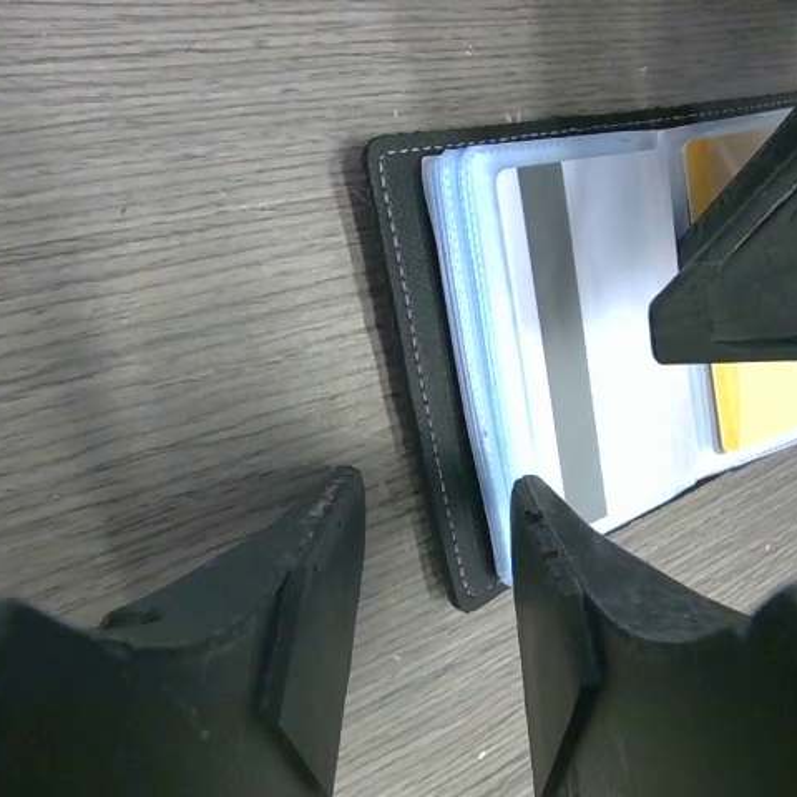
### Hey, is the card holder at pixel (394, 156) within 3.5 in of your fingertips right now?
Yes.

